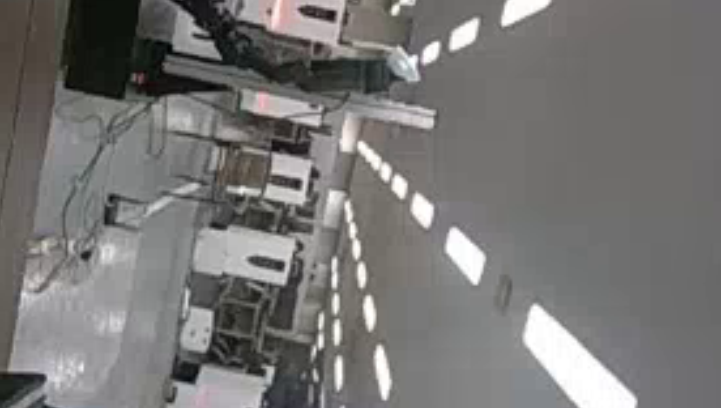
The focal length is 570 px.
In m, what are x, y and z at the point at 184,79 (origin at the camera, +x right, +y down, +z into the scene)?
(-0.738, -0.520, 2.301)

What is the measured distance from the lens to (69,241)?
271.4cm

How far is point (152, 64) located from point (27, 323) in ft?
4.192

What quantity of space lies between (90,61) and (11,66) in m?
1.614

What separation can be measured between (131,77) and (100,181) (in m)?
1.052

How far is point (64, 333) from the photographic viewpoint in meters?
2.835

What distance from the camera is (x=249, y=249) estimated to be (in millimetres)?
5933

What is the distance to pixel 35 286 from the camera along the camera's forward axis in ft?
7.919

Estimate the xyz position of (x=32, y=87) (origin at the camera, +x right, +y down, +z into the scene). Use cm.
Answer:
(-41.9, -14.9, 68.7)

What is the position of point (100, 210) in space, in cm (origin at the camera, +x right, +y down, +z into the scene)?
(-144.5, 3.7, 305.3)

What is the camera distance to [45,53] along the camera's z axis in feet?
2.312

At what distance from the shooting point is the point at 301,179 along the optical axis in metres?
5.968

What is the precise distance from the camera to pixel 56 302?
8.803 feet

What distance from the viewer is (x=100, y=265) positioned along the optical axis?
3150 mm

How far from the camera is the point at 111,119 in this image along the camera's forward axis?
2.947 meters

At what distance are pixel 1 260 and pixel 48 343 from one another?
7.677 ft
